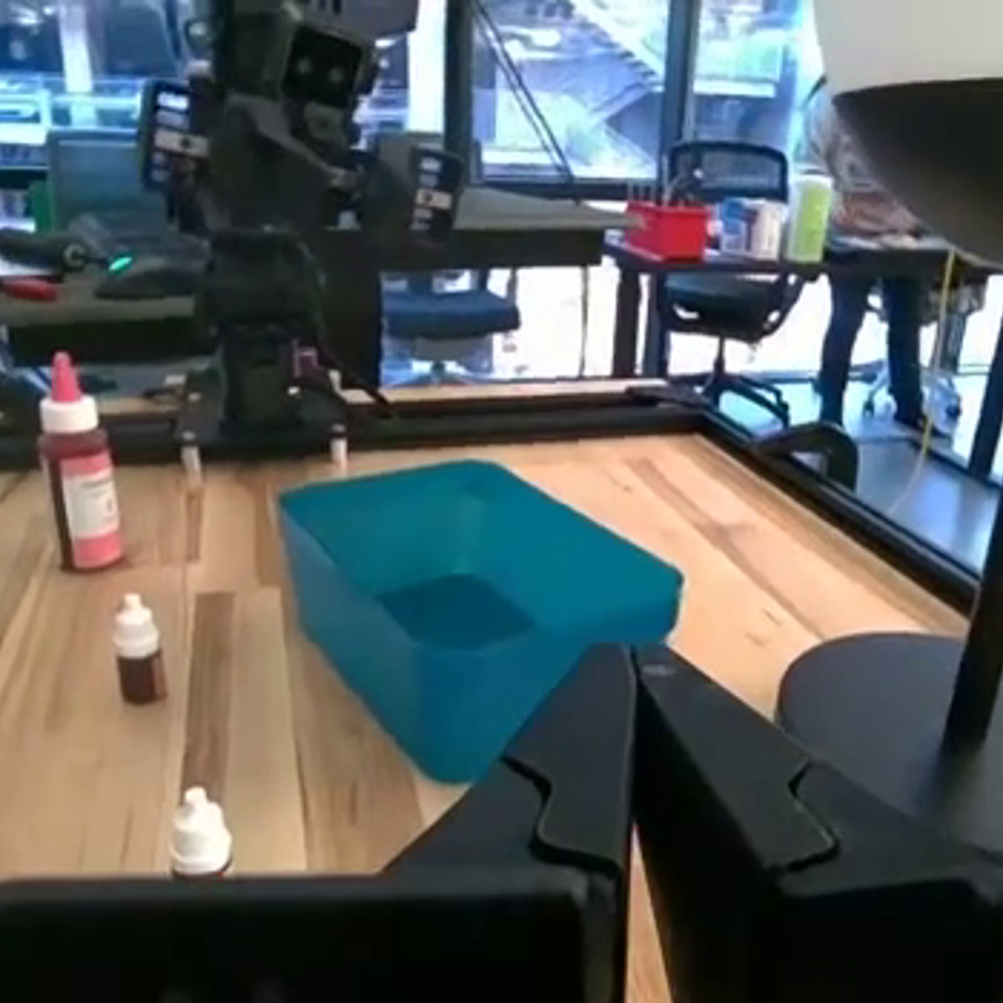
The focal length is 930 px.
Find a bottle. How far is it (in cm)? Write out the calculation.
Pixel: (78, 459)
Opposite edges: (57, 353), (96, 567)
Apparent size = √((96 − 57)² + (567 − 353)²) = 218 px
True size ≈ 11.8 cm
Depth = focal length × true size / apparent size = 930 × 11.8 / 218 = 50.3 cm
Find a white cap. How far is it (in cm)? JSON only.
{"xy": [199, 832], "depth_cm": 28.1}
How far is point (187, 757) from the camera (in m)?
0.37
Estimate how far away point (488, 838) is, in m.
0.06
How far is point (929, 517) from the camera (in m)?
2.94
